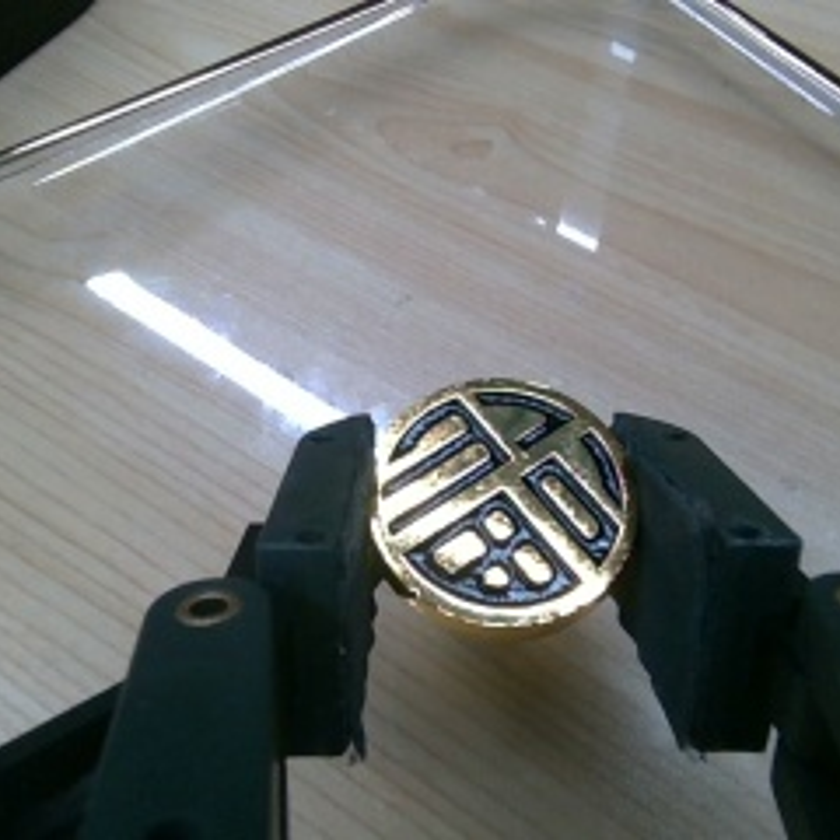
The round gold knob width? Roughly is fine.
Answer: 3 centimeters.
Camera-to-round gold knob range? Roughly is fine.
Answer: 8 centimeters.
